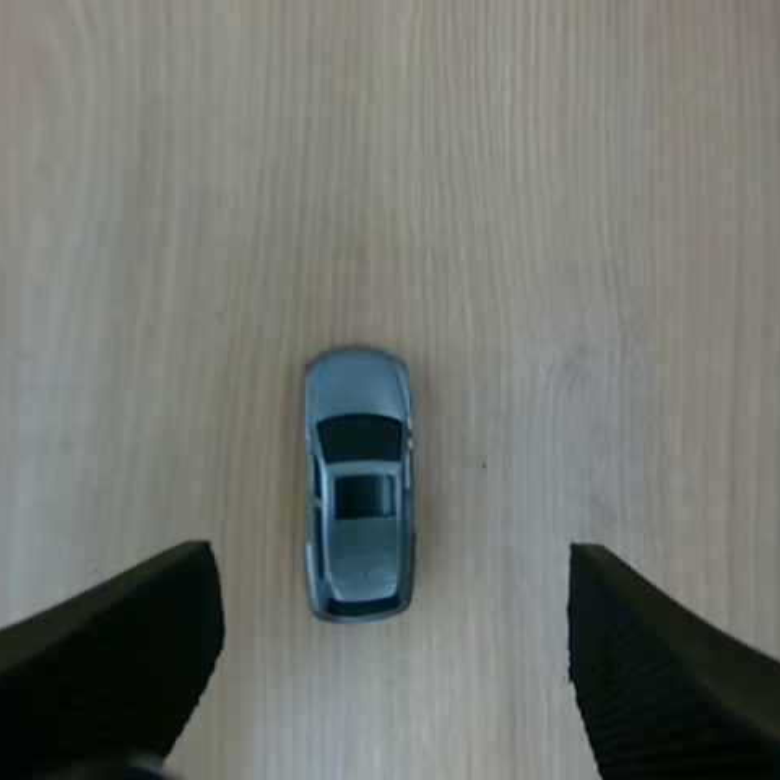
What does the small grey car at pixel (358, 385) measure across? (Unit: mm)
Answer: 24mm
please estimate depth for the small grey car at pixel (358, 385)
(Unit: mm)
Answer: 151mm
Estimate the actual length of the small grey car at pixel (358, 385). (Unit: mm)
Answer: 65mm
